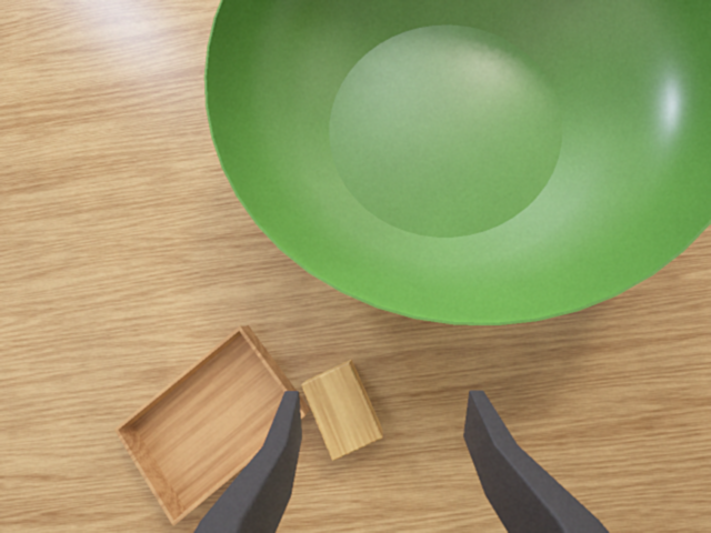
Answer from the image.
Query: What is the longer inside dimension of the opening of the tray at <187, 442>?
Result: 9 centimetres
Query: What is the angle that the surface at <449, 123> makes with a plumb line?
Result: 90 degrees
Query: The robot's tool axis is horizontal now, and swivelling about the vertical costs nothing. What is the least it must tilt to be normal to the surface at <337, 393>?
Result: 90 degrees
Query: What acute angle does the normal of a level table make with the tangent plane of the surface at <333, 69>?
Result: 63 degrees
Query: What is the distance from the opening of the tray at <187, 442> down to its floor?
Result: 1 centimetre
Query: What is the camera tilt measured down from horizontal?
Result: 80 degrees
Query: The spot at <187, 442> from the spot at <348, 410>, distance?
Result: 10 centimetres
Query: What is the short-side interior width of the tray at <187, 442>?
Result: 6 centimetres
